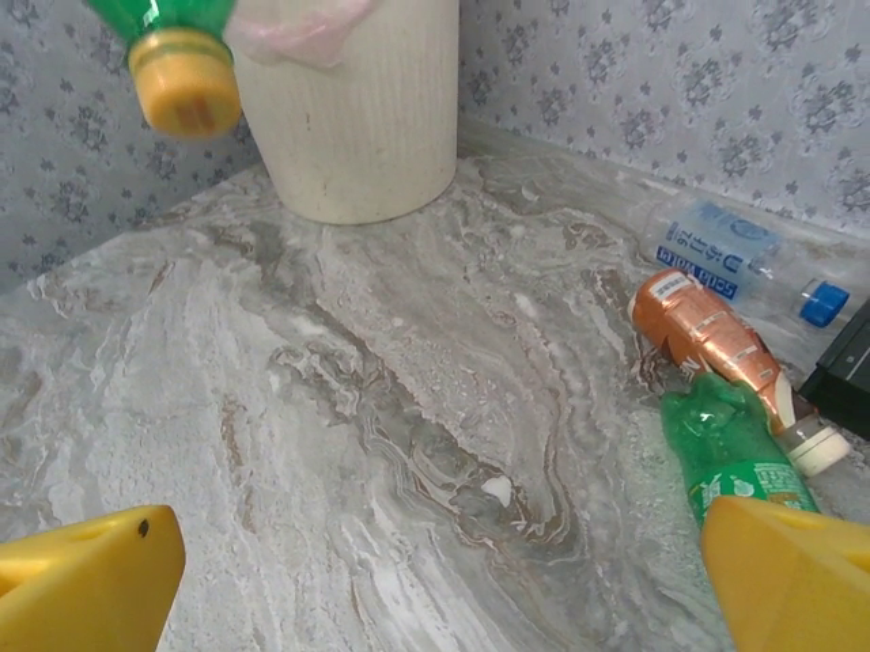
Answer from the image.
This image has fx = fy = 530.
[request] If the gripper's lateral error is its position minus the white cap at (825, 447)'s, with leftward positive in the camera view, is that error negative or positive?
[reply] positive
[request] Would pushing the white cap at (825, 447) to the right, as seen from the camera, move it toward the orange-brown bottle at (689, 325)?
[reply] no
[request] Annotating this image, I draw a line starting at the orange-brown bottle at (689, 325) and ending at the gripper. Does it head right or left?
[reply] left
